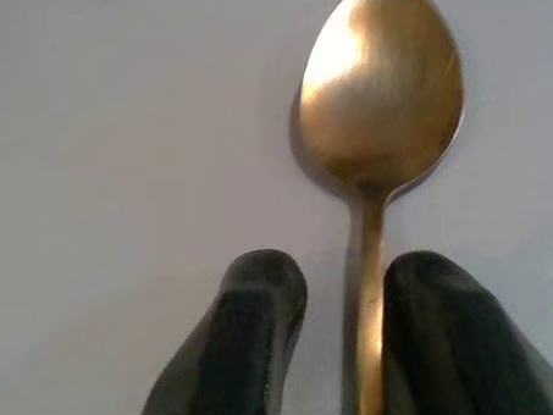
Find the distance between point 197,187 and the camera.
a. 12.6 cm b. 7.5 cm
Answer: a
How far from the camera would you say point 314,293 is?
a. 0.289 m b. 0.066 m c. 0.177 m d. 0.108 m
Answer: d
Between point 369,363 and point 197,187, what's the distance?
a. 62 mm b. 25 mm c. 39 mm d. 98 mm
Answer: a
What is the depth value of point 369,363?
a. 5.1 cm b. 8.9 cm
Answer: b
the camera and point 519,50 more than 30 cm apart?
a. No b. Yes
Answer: a
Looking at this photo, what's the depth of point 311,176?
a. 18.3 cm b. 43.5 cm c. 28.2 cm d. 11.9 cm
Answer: d
